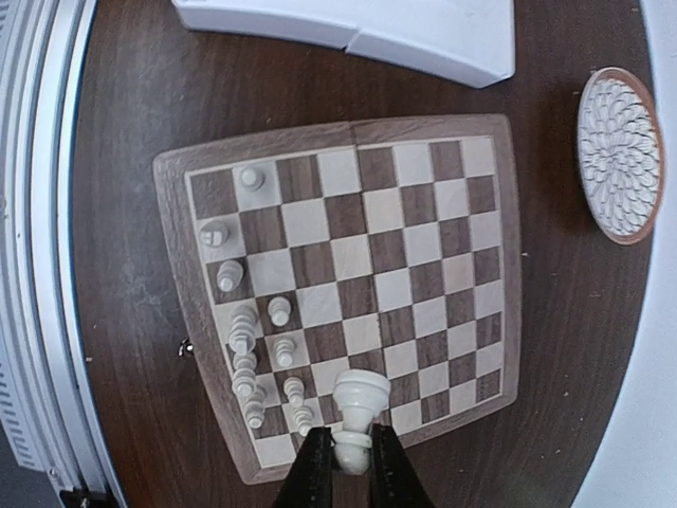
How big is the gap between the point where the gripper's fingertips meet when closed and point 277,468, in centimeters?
23.5

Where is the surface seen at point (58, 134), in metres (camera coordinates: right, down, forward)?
(-0.228, -0.093, 0.213)

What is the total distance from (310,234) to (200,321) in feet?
0.333

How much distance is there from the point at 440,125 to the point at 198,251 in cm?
20.3

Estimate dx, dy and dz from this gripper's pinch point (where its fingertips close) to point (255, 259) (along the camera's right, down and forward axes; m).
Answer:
(-0.063, -0.049, 0.153)

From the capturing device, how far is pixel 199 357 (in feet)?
0.804

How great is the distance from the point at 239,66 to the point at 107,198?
0.471 feet

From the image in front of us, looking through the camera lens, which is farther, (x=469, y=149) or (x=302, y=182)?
(x=469, y=149)

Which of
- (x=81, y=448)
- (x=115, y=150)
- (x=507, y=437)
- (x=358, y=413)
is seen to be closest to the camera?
(x=358, y=413)

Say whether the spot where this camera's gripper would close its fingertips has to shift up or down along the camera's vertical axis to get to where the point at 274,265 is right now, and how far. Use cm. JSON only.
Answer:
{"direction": "up", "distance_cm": 4.5}

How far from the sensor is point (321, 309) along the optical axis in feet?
0.856

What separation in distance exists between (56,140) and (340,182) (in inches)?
9.18

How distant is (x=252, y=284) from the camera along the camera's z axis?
24.7 centimetres

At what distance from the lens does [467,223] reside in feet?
0.920

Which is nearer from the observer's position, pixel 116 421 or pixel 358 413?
pixel 358 413

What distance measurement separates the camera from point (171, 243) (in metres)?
0.229

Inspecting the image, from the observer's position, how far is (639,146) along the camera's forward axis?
0.345 meters

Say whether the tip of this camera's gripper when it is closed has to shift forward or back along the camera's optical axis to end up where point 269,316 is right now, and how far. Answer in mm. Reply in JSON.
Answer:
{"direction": "forward", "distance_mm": 161}

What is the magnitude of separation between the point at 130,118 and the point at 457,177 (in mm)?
260

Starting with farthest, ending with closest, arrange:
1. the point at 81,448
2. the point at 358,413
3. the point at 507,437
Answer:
1. the point at 507,437
2. the point at 81,448
3. the point at 358,413

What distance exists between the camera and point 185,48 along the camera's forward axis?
0.230 metres

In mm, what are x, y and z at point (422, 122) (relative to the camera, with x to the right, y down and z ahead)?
(60, -98, 258)

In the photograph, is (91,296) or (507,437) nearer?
(91,296)

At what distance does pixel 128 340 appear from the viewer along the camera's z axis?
9.91 inches

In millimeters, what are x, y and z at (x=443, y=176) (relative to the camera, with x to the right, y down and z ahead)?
(78, -58, 269)

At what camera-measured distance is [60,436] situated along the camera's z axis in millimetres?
242

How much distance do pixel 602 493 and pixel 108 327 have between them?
0.799 metres
